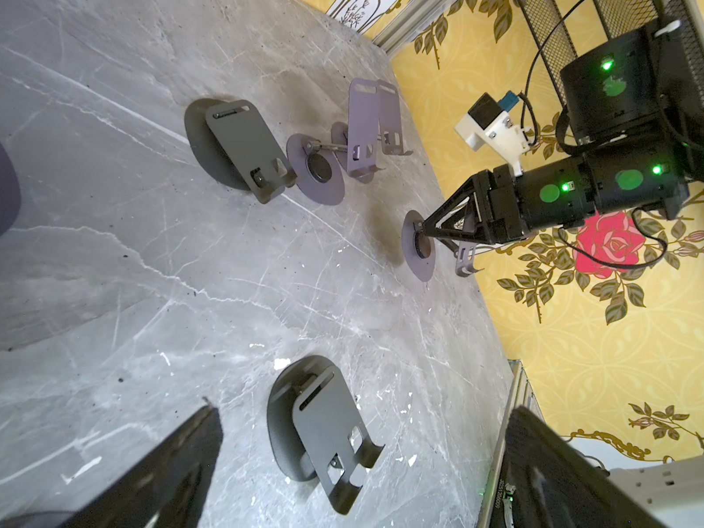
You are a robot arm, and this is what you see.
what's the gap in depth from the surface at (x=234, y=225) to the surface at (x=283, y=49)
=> 11.6 cm
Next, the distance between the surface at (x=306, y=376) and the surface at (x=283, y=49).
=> 35.6 cm
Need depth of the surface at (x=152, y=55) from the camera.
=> 23.3 cm
